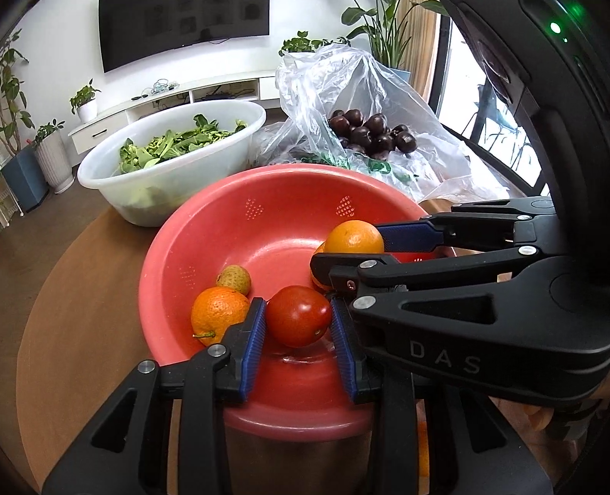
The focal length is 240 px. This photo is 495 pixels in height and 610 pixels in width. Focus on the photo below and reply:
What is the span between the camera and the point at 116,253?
7.75 inches

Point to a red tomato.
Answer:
[298,316]

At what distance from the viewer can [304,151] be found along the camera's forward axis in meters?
0.221

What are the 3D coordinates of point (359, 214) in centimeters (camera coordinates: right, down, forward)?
(4.6, -2.8, 19.8)

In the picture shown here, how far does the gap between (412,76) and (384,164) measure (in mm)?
2608

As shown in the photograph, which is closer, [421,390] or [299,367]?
[421,390]

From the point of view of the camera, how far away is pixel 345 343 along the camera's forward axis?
83 millimetres

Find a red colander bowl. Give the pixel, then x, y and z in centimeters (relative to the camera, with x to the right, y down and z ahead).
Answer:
(266, 206), at (-3.3, -3.5, 20.0)

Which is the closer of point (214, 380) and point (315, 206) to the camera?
point (214, 380)

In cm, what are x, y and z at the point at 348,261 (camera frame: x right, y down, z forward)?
(2.1, 0.7, 11.5)

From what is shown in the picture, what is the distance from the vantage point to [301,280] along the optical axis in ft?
0.616

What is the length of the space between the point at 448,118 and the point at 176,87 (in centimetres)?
272.3

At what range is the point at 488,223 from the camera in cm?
9.2

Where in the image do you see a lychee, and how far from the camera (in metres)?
[233, 280], 0.159 metres

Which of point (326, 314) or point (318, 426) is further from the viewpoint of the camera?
point (326, 314)

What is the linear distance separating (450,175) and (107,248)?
40.6 centimetres

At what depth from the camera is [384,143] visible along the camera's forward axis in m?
0.273

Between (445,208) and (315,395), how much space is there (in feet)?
0.890

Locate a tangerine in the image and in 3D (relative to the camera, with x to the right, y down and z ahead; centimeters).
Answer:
(218, 314), at (-4.5, 3.5, 11.5)

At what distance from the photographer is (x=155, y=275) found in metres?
0.119

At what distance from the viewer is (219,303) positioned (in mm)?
119
